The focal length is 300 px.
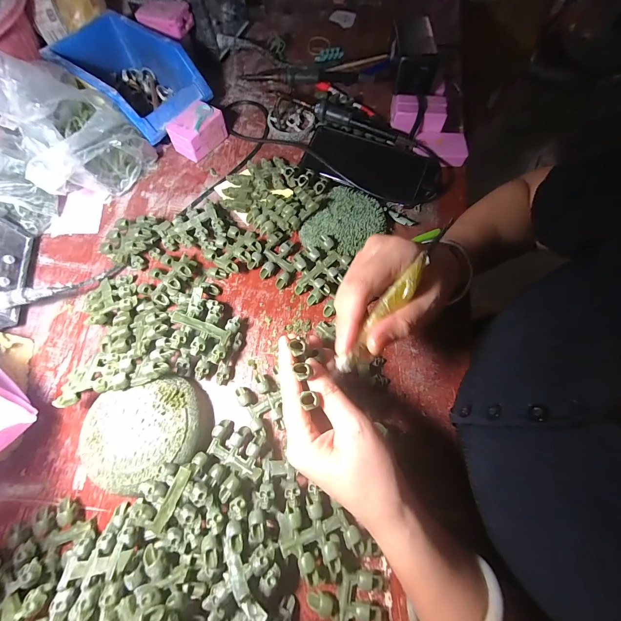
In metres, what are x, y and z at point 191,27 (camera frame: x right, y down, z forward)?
(-0.174, -0.412, 0.436)

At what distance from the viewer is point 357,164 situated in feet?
1.420

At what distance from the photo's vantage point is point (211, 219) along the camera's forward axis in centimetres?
35.8

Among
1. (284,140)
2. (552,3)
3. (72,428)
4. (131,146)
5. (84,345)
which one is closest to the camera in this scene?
(72,428)

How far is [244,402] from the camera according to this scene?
11.50 inches

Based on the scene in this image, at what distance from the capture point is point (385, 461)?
0.201m

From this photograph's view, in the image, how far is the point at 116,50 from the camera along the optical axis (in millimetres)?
448

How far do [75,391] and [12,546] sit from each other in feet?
0.415

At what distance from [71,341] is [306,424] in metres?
0.287

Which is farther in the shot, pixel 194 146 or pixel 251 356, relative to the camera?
pixel 194 146

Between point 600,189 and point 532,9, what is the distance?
1.433 m

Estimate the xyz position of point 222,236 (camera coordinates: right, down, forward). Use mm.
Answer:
(-107, -90, 363)

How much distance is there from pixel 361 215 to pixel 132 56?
442mm

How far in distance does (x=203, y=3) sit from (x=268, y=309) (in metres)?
0.461

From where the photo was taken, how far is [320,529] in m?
0.249

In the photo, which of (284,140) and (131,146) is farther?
(284,140)

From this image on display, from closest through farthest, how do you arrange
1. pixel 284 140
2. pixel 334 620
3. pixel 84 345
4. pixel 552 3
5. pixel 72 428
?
pixel 334 620, pixel 72 428, pixel 84 345, pixel 284 140, pixel 552 3

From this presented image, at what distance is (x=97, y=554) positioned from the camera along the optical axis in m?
0.233

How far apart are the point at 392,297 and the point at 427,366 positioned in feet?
0.480

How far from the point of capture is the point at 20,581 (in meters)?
0.229

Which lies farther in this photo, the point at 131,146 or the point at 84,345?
the point at 131,146

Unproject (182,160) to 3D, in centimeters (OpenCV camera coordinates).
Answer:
(-18.2, -21.3, 42.7)

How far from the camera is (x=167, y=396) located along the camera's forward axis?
0.899 feet
